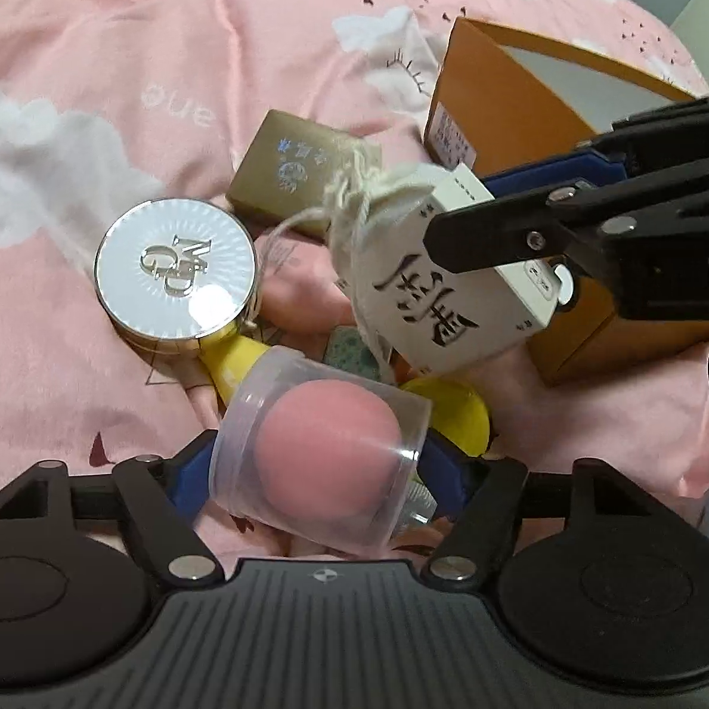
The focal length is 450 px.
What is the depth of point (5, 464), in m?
0.10
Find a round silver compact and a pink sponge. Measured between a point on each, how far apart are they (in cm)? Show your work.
Round silver compact: pixel (174, 266), depth: about 18.8 cm
Pink sponge: pixel (327, 440), depth: about 12.7 cm
Offset in the image plane: about 9.0 cm
Depth offset = 18.8 - 12.7 = 6.1 cm
Straight-line distance = sqrt(offset in the image plane^2 + depth offset^2) = sqrt(9.0^2 + 6.1^2) = 10.9 cm
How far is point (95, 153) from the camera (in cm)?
19.0
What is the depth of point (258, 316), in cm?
22.6
